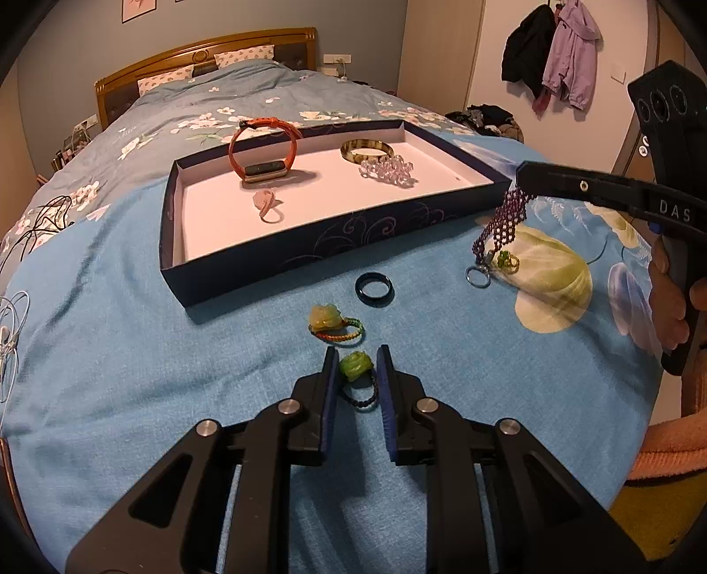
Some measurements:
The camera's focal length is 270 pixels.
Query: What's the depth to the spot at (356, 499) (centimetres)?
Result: roughly 8.7 cm
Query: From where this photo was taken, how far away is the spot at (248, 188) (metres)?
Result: roughly 0.230 m
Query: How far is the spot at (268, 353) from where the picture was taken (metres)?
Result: roughly 0.129 m
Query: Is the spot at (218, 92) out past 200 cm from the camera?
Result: no
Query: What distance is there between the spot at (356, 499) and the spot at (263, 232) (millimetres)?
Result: roughly 178 mm
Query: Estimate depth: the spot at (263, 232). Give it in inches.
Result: roughly 7.5 in
